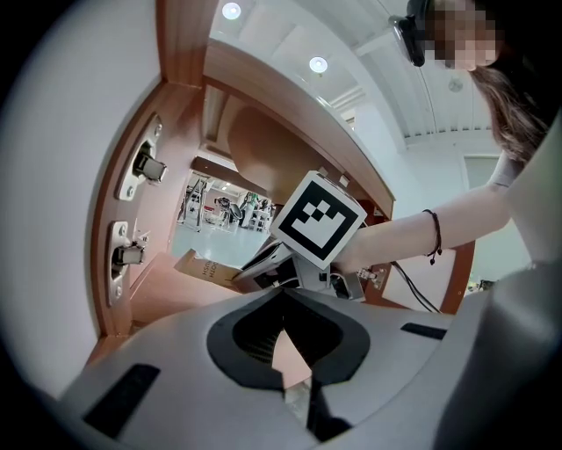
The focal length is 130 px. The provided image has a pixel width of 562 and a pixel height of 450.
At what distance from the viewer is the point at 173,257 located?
0.247 m

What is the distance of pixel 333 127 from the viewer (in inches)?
6.70

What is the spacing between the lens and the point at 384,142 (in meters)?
2.181

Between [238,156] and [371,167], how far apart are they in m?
0.302

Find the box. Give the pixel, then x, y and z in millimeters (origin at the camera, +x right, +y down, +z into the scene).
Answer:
[206,268], at (-118, 72, 186)

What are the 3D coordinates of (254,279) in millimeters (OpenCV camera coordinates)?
(-36, 71, 158)

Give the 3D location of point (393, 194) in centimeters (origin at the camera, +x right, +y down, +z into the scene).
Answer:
(34.6, -8.7, 33.8)

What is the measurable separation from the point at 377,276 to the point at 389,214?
189mm

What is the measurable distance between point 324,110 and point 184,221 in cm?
197.2

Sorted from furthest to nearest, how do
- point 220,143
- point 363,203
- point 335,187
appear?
point 363,203 > point 220,143 > point 335,187

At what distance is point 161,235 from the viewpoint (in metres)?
0.233

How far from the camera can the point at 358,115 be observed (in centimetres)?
281.6

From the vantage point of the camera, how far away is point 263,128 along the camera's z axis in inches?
7.98

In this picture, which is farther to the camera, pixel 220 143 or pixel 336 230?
pixel 220 143

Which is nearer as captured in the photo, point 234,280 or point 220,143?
point 234,280

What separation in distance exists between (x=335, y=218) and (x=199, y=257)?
0.207 metres

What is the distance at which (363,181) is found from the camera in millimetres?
233

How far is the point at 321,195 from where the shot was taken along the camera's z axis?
0.356 ft
